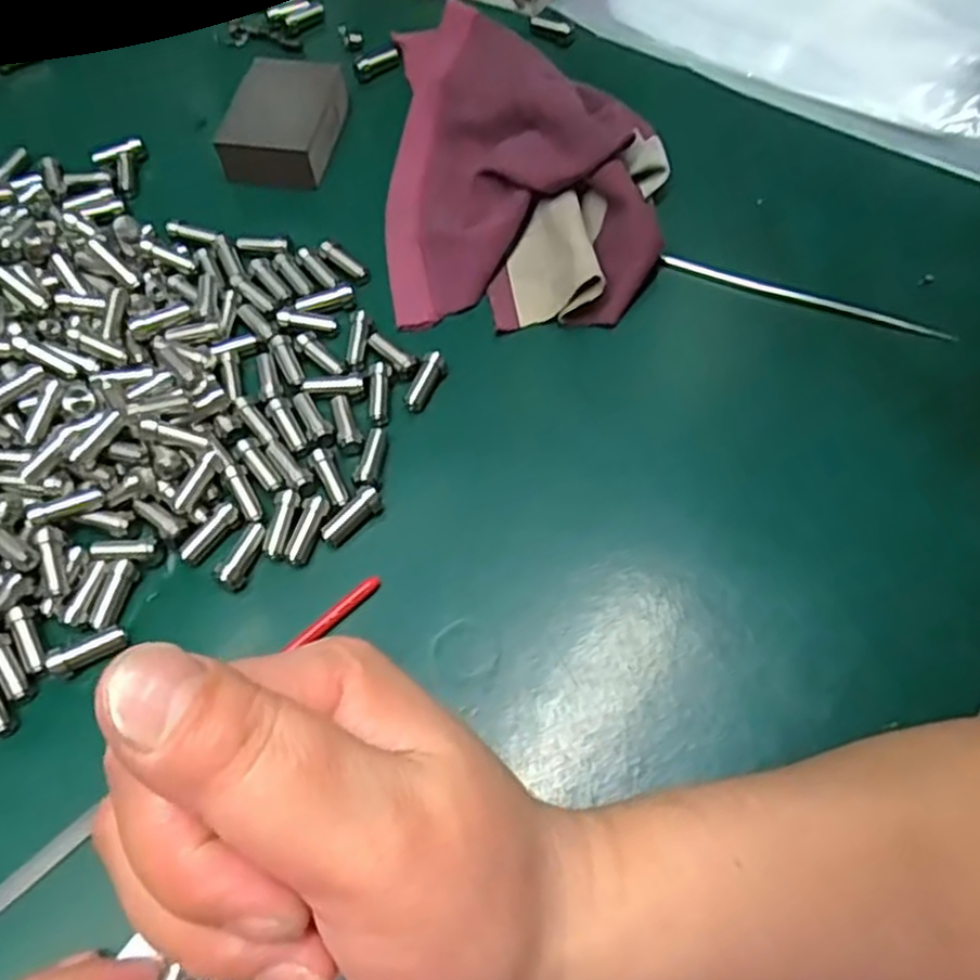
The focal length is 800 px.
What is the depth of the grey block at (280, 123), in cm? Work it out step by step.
Edge pixels: (219, 123), (344, 123)
Real size ≈ 6.6 cm
Apparent size = 344 - 219 = 125 px
Depth = focal length · real size / apparent size = 800 · 6.6 / 125 = 42.2 cm
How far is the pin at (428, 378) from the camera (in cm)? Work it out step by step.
Edge pixels: (442, 355), (408, 410)
Real size ≈ 2.8 cm
Apparent size = √((442 - 408)² + (410 - 355)²) = 65 px
Depth = focal length · real size / apparent size = 800 · 2.8 / 65 = 34.5 cm
